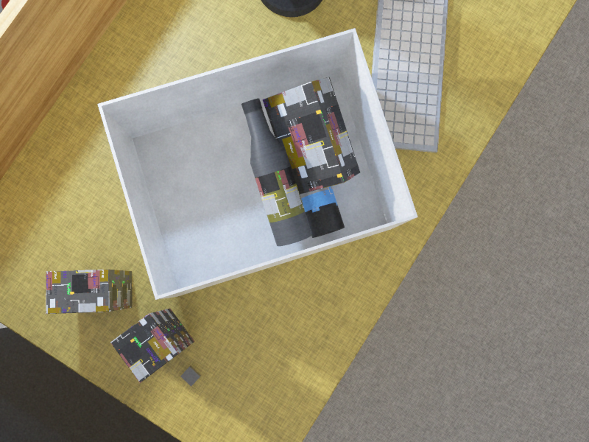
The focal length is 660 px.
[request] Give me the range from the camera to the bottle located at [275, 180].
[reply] Approx. 40.0 in
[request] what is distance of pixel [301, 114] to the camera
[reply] Approx. 40.3 in
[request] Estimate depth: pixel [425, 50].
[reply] Approx. 47.4 in
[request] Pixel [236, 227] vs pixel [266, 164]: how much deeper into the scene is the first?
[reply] Approx. 6.3 in
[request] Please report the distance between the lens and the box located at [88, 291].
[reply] Approx. 39.2 in
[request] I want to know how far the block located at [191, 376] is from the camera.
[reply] Approx. 44.7 in
